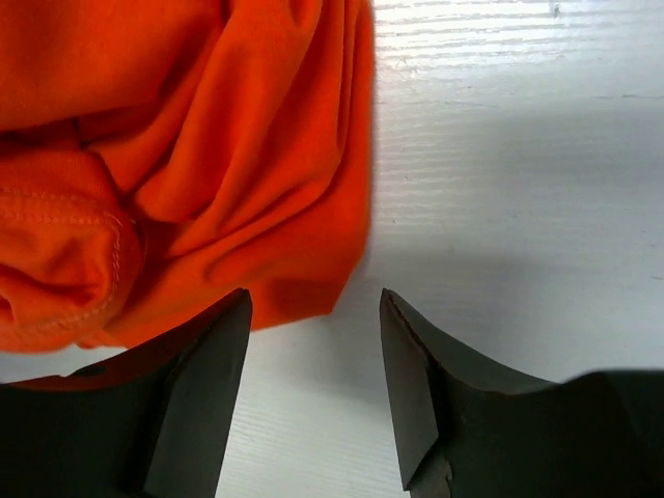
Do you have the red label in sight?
No.
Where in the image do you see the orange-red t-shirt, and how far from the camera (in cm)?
209,156, 12.8 cm
